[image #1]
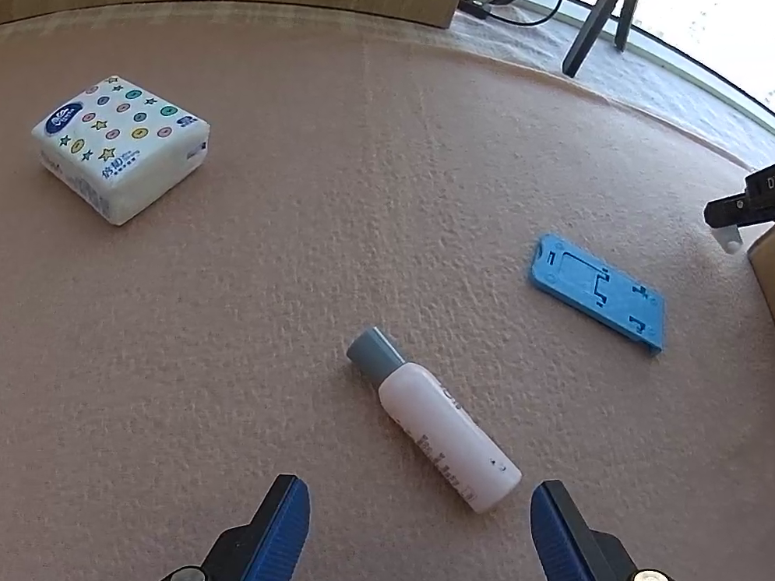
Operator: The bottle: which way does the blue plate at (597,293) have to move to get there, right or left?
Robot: left
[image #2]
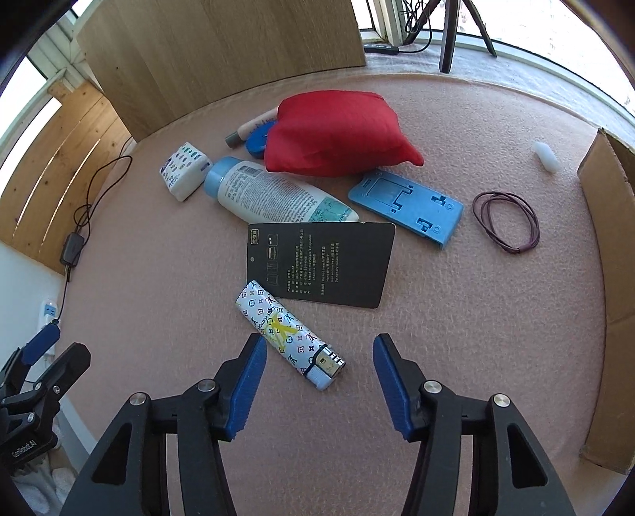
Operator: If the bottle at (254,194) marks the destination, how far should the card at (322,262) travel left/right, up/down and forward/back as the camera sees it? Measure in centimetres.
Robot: 4.8 cm left, 5.0 cm up, 1.8 cm forward
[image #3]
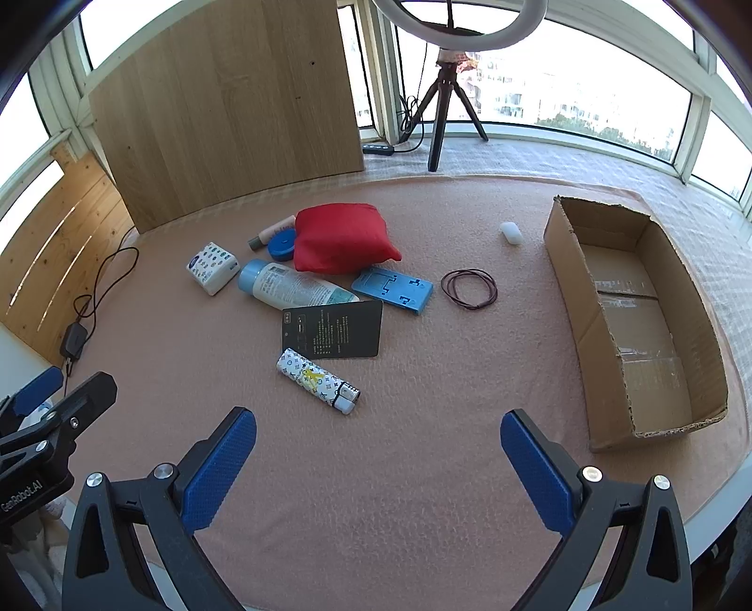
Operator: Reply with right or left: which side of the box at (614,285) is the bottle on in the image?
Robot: left
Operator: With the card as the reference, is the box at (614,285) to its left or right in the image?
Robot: right
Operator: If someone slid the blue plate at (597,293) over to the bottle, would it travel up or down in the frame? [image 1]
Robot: down
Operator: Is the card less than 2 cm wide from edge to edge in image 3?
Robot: no
